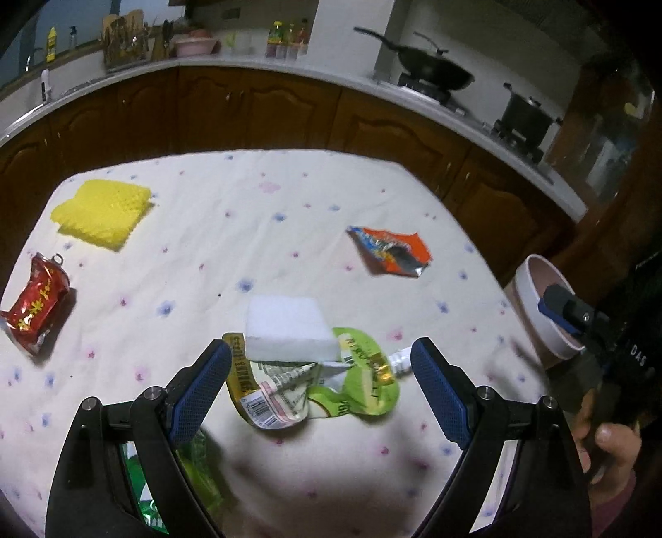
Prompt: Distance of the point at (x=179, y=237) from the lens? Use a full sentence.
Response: From where the picture was taken, the point at (x=179, y=237) is about 9.4 inches away.

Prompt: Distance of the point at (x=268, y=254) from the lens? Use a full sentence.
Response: From where the picture was taken, the point at (x=268, y=254) is about 9.8 inches away.

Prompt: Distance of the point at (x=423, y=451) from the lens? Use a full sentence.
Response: From where the picture was taken, the point at (x=423, y=451) is about 6.0 inches away.

